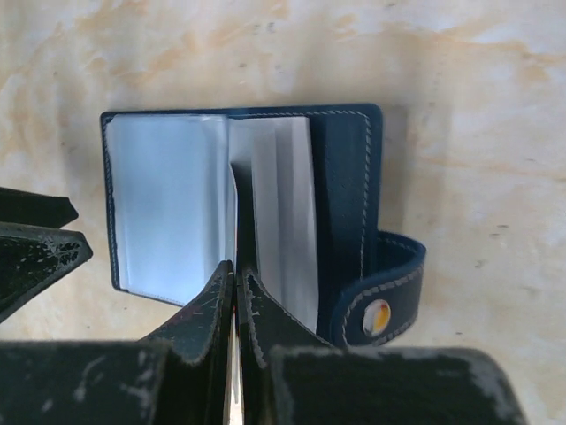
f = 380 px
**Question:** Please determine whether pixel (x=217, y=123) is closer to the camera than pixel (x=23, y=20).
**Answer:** yep

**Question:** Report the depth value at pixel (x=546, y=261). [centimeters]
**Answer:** about 13.7 cm

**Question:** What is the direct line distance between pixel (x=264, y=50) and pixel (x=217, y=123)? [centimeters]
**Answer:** about 3.7 cm

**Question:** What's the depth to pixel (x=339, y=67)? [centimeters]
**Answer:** about 15.1 cm

